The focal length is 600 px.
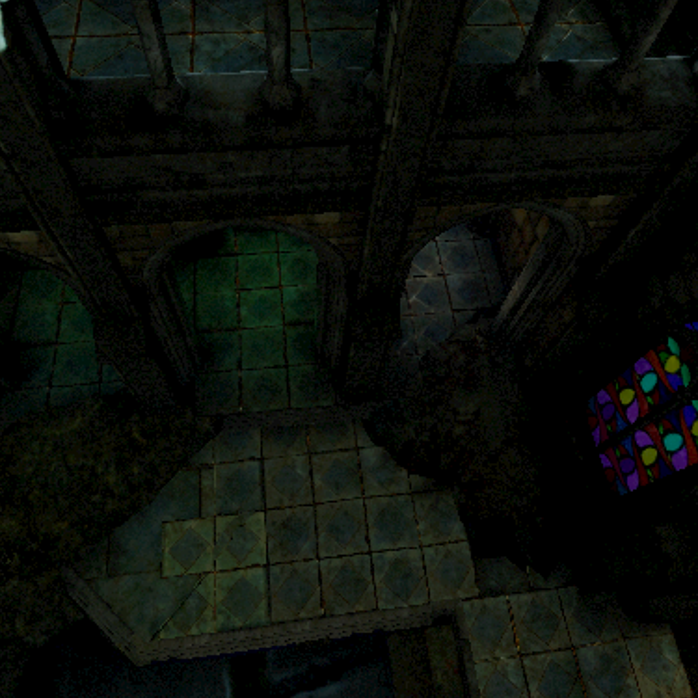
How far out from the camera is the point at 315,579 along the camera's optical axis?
957cm

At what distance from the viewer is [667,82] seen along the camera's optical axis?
17.9 ft

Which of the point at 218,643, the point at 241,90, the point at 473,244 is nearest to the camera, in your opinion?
the point at 241,90

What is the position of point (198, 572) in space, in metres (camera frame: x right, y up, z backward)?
(-2.28, -3.28, -9.46)

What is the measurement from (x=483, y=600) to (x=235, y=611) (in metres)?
3.71

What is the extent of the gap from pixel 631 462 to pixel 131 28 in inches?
413

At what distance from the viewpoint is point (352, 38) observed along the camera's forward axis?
6.83 meters

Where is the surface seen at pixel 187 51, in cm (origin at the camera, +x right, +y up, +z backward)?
(-190, 350, -655)

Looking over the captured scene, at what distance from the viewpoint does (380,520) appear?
32.9ft

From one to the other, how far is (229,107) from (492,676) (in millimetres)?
8545

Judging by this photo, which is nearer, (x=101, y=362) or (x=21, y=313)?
(x=101, y=362)

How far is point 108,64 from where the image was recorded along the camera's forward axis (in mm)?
6381

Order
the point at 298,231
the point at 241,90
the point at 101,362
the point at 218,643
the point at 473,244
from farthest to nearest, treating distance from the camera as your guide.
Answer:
the point at 473,244 > the point at 218,643 > the point at 101,362 > the point at 298,231 > the point at 241,90

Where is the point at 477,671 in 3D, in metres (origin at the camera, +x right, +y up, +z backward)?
(1.83, -4.53, -9.27)

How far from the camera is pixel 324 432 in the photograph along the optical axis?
412 inches

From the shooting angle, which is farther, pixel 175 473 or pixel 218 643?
pixel 175 473

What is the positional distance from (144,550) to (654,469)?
28.6 ft

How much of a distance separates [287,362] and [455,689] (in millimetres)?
5489

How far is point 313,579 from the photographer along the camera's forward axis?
9.57 metres

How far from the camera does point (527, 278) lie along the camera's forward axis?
29.5 feet

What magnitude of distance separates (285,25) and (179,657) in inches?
339

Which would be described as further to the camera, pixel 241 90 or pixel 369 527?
pixel 369 527

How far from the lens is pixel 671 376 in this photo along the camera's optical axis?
1140cm
